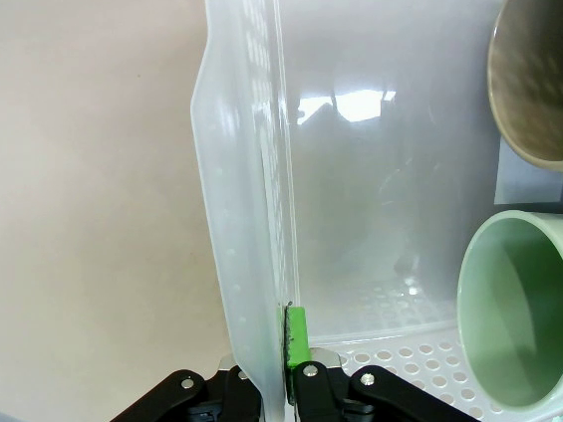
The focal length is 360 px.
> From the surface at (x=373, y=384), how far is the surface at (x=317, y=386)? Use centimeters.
1.6
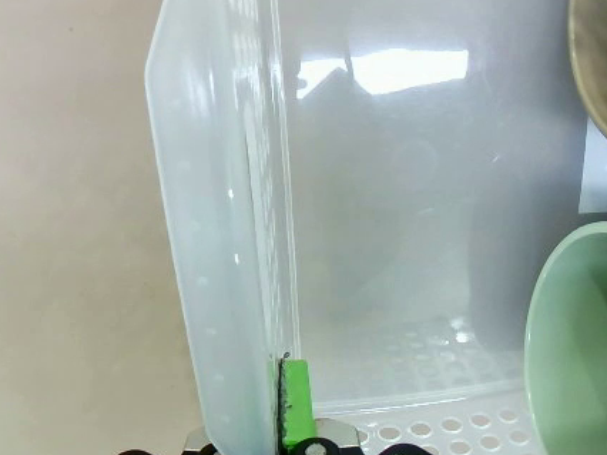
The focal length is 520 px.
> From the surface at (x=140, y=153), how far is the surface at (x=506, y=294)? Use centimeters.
15.9
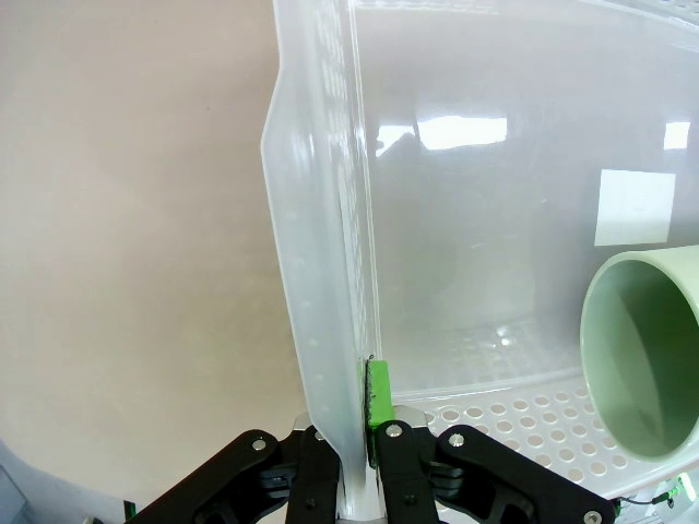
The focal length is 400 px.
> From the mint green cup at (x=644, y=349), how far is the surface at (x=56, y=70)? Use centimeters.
33.8
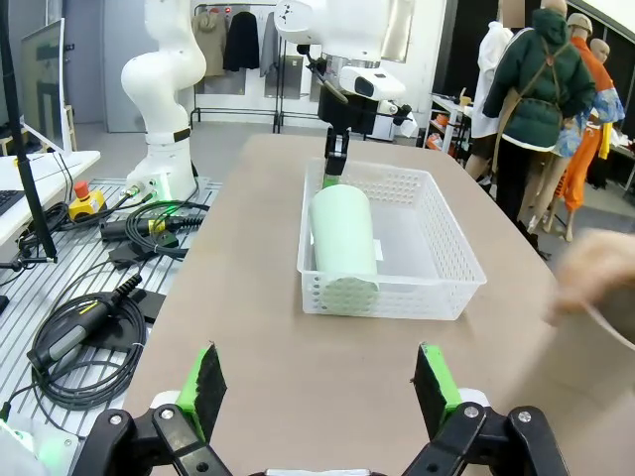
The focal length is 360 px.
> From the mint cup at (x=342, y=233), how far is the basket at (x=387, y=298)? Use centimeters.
9.1
